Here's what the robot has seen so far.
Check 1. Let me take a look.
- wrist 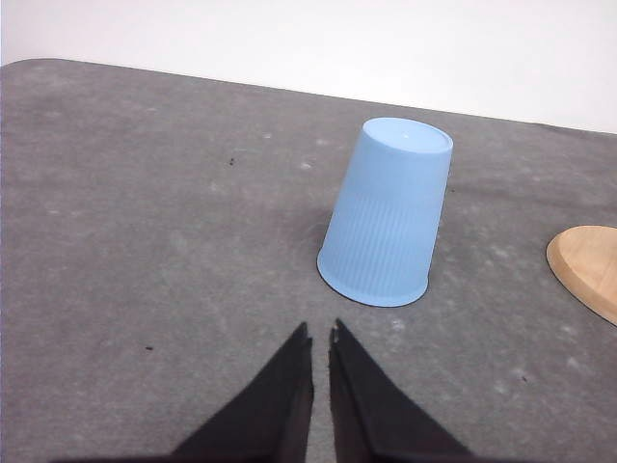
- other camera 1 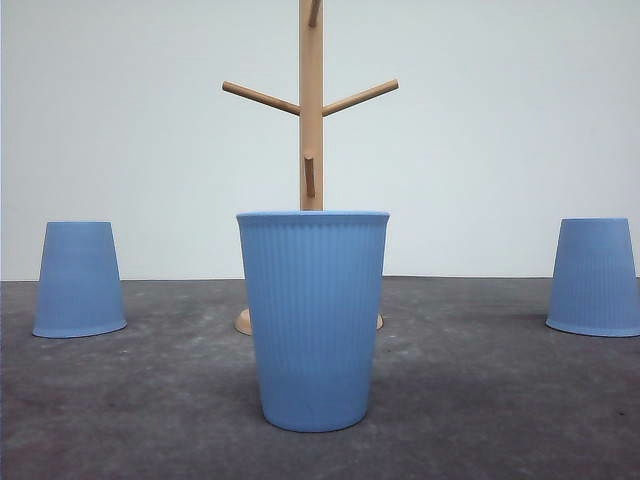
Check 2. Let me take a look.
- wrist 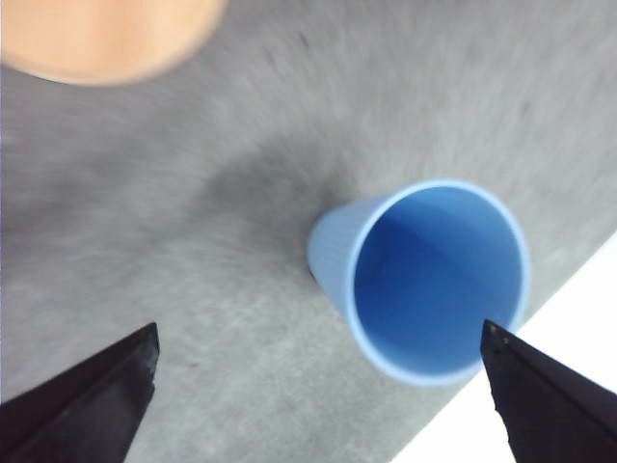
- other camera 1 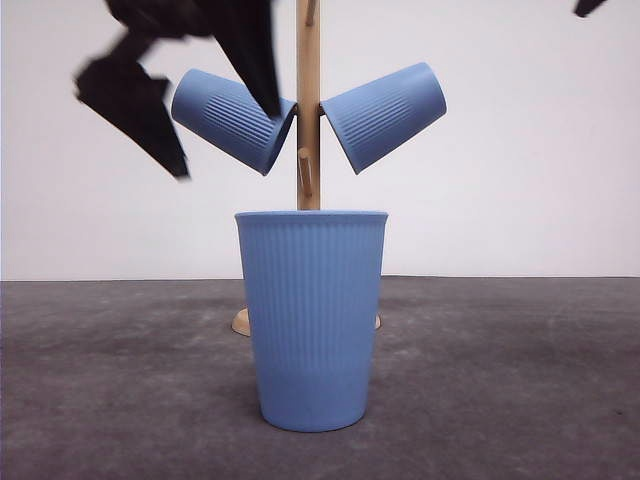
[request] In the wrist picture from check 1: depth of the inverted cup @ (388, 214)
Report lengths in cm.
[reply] 27.1
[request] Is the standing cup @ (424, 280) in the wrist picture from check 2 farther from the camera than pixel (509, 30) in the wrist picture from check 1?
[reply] no
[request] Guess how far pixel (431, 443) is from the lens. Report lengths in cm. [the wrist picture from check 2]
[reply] 31.0
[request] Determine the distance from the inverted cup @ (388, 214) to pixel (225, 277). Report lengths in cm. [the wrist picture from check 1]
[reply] 12.2
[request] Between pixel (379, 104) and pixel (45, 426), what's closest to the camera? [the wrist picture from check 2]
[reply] pixel (45, 426)
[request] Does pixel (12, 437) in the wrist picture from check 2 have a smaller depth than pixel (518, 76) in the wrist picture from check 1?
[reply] yes
